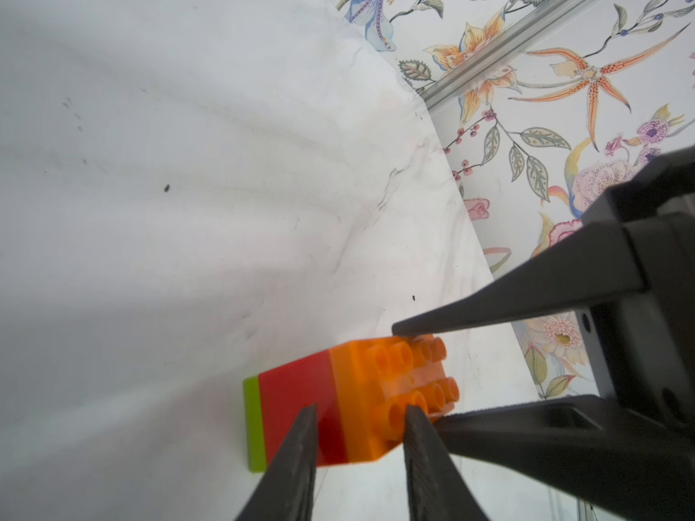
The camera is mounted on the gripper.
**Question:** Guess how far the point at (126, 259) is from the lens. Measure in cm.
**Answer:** 11.0

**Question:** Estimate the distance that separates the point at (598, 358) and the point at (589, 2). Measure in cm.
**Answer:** 70.3

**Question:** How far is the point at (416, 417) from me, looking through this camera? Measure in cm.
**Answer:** 8.8

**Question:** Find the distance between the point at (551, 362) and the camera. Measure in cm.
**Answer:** 57.5

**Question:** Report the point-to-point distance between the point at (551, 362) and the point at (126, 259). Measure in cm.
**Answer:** 68.3

